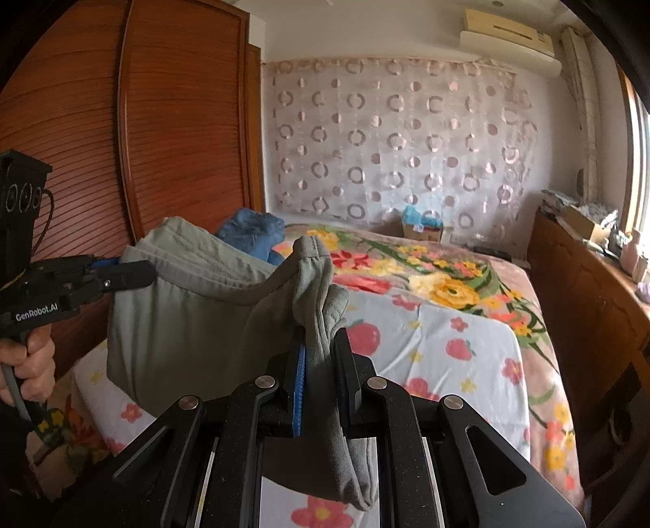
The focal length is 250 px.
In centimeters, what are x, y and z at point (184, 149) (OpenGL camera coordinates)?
(-55.9, 49.9, -85.0)

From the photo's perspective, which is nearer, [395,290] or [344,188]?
[395,290]

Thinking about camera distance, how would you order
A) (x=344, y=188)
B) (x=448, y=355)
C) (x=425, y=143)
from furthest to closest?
(x=344, y=188)
(x=425, y=143)
(x=448, y=355)

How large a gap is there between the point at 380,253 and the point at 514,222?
131.8cm

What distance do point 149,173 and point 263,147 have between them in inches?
63.48

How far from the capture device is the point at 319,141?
192.4 centimetres

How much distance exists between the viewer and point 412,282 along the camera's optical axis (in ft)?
3.338

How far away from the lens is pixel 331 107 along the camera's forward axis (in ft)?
5.715

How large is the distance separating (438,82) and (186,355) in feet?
6.973

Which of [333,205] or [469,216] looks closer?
[469,216]

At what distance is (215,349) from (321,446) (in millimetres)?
92

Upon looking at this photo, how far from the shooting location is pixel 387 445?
4.9 centimetres

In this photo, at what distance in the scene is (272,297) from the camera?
0.147 metres

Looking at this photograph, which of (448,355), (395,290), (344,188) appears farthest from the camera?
(344,188)

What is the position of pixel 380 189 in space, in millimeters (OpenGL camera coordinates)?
(505, 654, -1939)

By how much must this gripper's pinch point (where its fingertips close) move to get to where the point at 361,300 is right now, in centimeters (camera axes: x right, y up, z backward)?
(7.8, -2.1, -32.4)

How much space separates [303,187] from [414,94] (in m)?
1.278

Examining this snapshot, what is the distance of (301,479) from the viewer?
8.6 centimetres

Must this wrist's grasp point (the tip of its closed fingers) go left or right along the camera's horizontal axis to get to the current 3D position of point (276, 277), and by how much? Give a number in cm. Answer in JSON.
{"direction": "left", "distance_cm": 2.6}

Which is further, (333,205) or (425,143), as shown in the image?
(333,205)

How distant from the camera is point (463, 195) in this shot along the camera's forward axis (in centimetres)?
167.1

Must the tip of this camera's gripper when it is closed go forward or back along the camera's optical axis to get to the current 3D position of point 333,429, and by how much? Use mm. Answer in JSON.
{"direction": "back", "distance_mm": 38}

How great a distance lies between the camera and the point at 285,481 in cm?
8.9

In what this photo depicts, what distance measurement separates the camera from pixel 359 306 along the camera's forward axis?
43.8 cm

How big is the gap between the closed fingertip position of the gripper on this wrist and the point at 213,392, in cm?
7.6

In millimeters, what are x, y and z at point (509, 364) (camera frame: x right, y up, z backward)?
(295, -147, -283)

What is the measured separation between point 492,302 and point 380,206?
4.431ft
